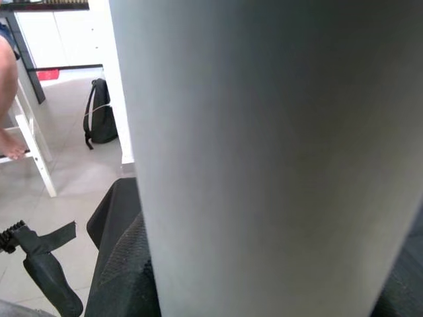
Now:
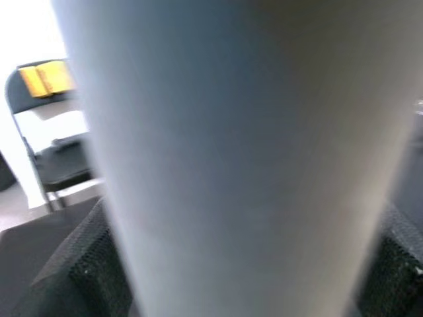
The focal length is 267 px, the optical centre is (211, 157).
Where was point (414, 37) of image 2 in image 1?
out of view
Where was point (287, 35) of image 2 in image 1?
out of view
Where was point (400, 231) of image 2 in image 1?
out of view
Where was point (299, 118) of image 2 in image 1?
out of view
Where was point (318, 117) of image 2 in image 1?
out of view
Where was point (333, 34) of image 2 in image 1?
out of view
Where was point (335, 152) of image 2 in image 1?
out of view
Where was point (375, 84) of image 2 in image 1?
out of view
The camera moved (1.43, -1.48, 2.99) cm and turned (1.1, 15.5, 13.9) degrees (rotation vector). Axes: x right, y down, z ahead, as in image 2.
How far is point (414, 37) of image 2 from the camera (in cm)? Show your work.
Match in image 1: out of view, so can't triangulate
Estimated depth ≈ 4.1 cm
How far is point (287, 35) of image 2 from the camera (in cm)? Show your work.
Match in image 1: out of view, so can't triangulate
Estimated depth ≈ 3.8 cm
